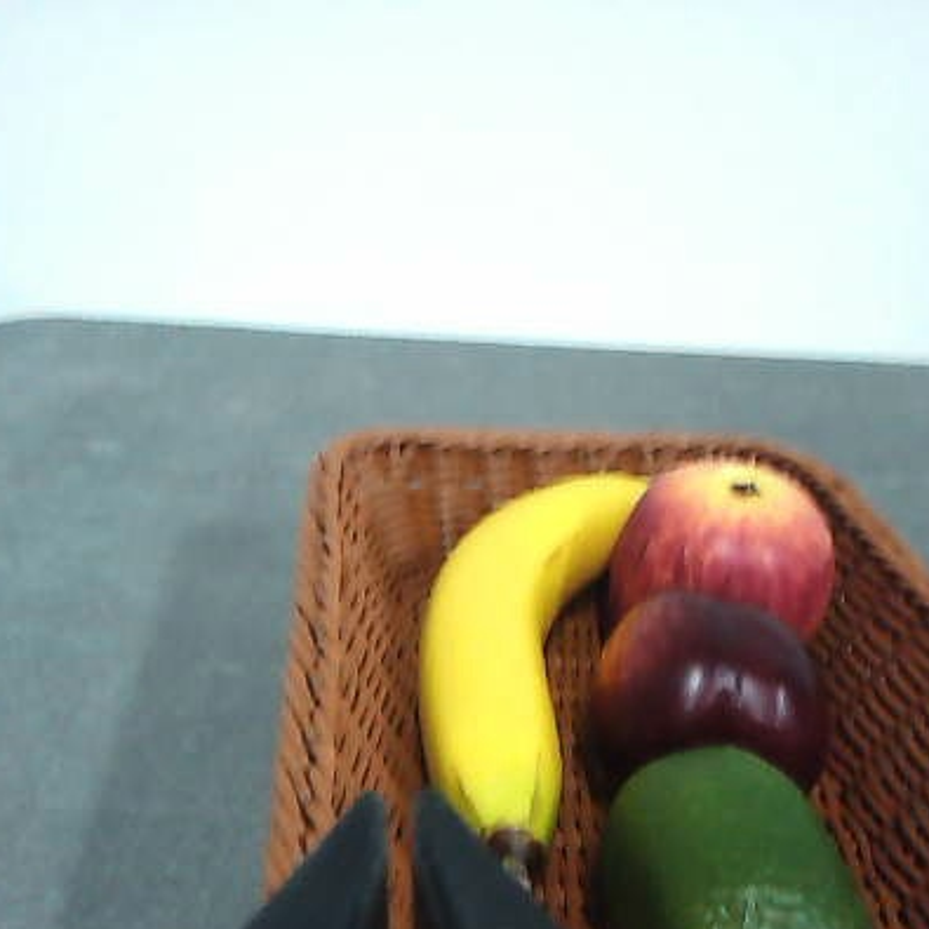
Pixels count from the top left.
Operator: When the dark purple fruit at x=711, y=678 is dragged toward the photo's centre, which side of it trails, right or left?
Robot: right
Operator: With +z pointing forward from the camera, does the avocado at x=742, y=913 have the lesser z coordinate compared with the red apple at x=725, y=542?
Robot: yes
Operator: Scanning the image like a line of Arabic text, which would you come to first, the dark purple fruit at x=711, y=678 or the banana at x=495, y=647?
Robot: the dark purple fruit
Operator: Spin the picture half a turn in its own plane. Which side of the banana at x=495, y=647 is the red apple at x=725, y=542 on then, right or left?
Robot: left
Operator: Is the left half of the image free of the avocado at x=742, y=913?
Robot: yes
